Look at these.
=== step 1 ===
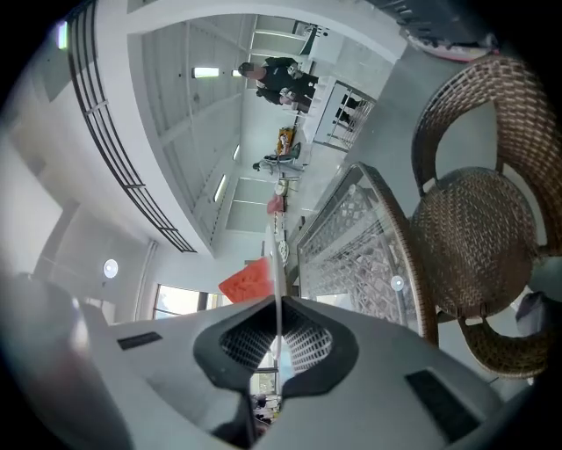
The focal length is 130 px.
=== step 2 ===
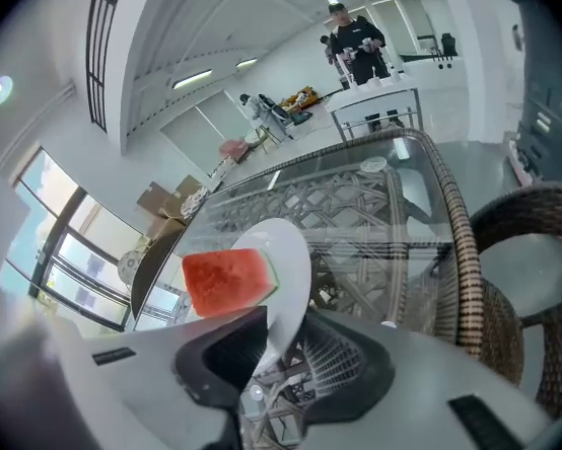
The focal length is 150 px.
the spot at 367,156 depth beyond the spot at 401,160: 0.03 meters
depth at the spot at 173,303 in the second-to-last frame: 3.10 meters
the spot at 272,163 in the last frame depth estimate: 2.98 meters
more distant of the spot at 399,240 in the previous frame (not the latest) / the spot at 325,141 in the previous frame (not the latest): The spot at 325,141 in the previous frame (not the latest)
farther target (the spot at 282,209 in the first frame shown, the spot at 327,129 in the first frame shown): The spot at 282,209 in the first frame shown
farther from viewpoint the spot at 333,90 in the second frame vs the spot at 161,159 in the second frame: The spot at 333,90 in the second frame
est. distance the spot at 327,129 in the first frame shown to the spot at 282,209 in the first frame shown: 4.20 meters
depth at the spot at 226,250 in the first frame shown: 4.22 meters
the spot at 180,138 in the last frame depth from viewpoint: 3.39 meters
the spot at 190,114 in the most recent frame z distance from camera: 3.58 meters
